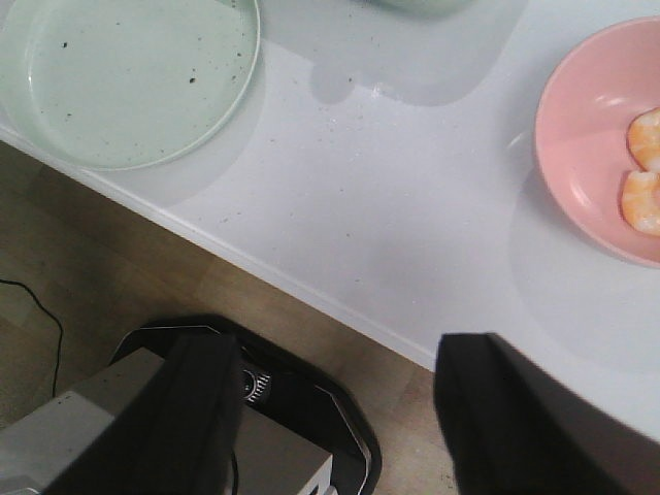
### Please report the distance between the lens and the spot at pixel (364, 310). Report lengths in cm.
The camera is 31.1 cm from the spot at pixel (364, 310).

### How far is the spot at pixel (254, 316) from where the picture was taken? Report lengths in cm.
It's about 109.3 cm away.

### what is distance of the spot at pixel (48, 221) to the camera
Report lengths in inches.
47.5 in.

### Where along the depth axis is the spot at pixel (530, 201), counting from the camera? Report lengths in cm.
It's roughly 31.5 cm from the lens.

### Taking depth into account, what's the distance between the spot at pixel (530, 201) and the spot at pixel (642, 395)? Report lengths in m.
approx 0.125 m

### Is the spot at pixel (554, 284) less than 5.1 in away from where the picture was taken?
no

